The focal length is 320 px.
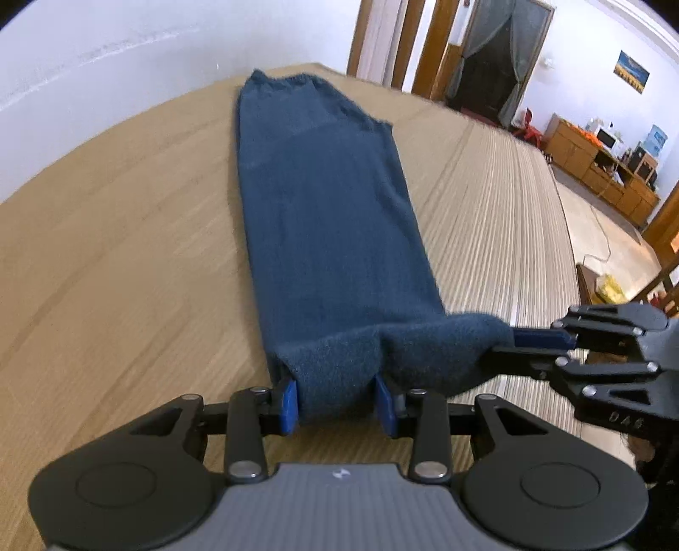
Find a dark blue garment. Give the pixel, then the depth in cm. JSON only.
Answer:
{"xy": [326, 212], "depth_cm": 31.8}

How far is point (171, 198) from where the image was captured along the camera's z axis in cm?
30.4

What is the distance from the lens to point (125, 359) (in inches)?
7.59

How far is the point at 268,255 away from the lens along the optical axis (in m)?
0.27

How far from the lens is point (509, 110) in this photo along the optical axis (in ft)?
11.78

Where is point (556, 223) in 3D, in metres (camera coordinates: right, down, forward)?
(0.362, -0.125, 0.442)

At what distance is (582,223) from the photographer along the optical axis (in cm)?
261.8

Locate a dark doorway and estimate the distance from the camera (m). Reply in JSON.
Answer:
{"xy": [487, 59], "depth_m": 3.261}

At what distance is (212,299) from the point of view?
9.43 inches

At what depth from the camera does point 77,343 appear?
0.614 feet

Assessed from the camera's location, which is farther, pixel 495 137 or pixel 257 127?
pixel 495 137

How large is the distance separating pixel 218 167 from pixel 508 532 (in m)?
0.42

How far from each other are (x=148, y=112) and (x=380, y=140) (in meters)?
0.45

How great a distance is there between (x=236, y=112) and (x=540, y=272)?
1.787ft

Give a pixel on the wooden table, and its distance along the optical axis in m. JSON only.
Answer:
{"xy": [106, 262], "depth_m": 0.238}

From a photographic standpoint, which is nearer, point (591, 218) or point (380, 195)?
point (380, 195)

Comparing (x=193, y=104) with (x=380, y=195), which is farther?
(x=193, y=104)

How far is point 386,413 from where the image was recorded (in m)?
0.11

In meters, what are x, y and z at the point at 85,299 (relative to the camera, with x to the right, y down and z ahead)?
(-0.230, 0.003, 0.211)

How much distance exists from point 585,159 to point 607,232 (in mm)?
1286
